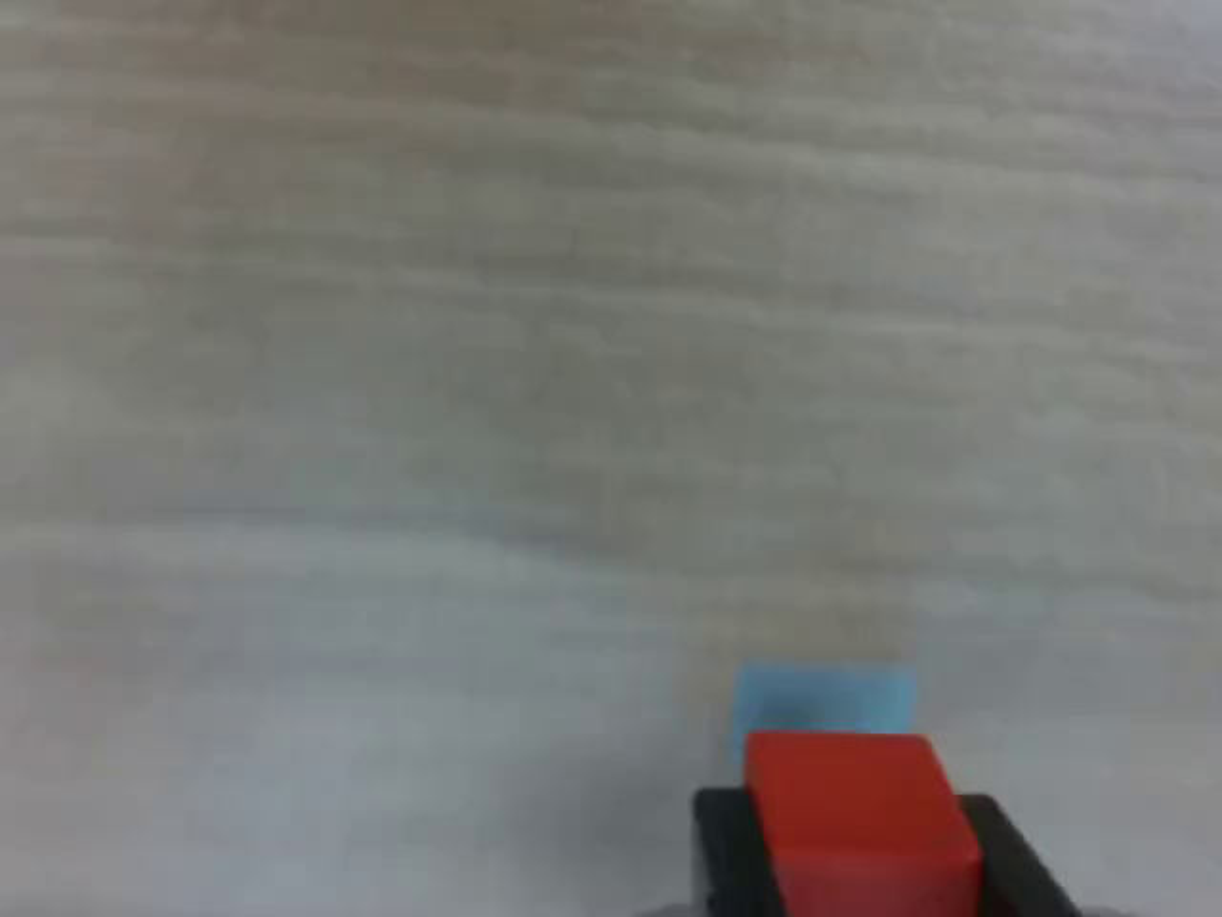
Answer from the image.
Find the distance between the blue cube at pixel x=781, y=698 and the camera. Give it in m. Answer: 0.179 m
